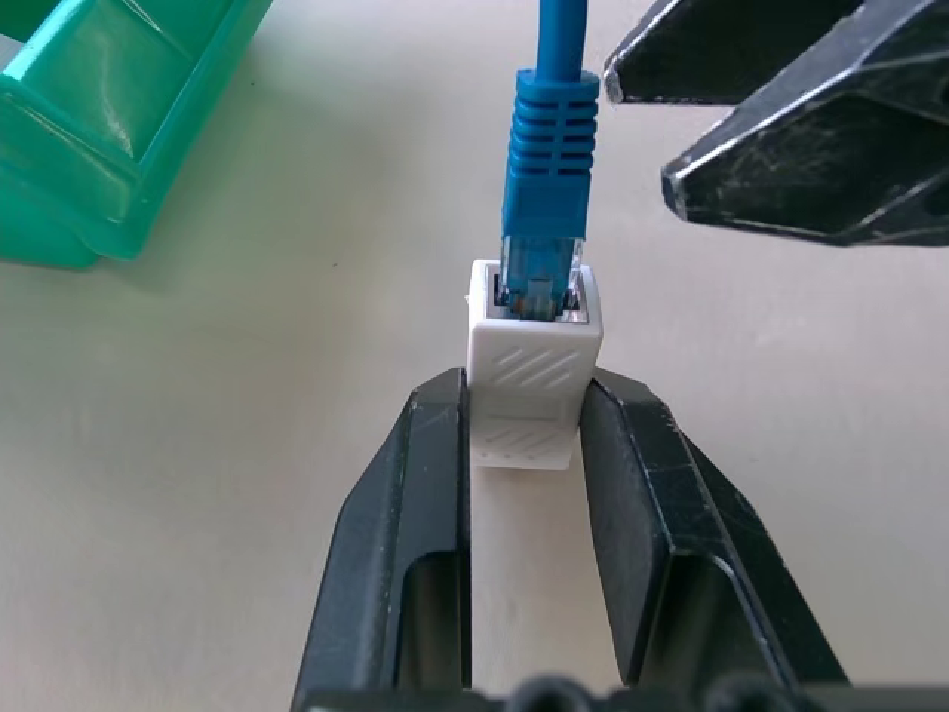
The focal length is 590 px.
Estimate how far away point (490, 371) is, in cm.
9.0
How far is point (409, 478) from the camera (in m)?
0.07
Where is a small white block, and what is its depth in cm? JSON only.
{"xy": [528, 367], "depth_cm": 8.9}
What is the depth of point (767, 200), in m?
0.07
